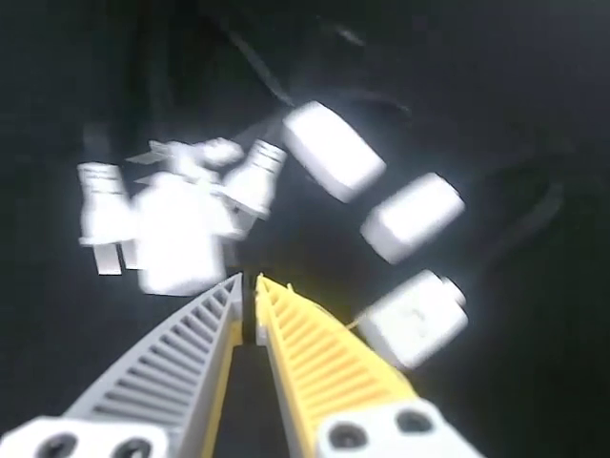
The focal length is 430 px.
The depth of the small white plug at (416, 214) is 0.224 metres.
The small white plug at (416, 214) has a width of 0.032 metres.
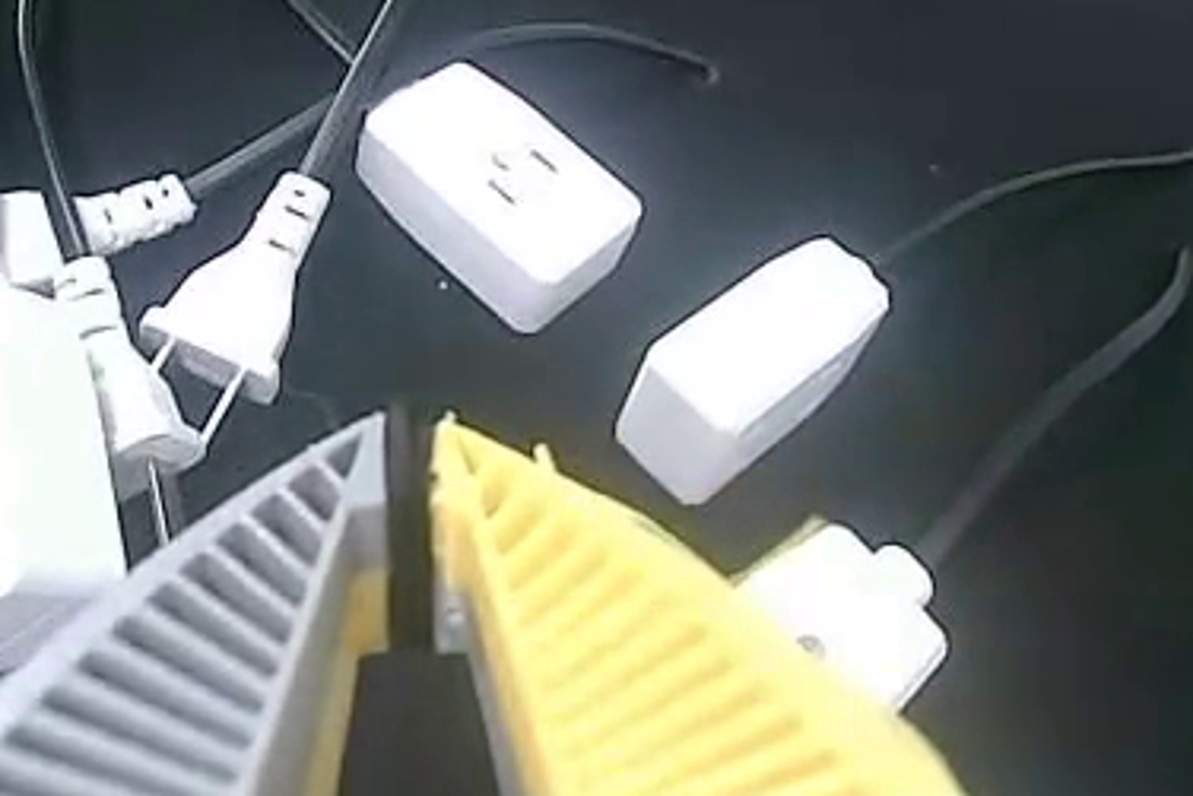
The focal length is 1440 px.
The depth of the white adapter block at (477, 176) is 0.258 metres.
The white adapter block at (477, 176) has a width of 0.033 metres.
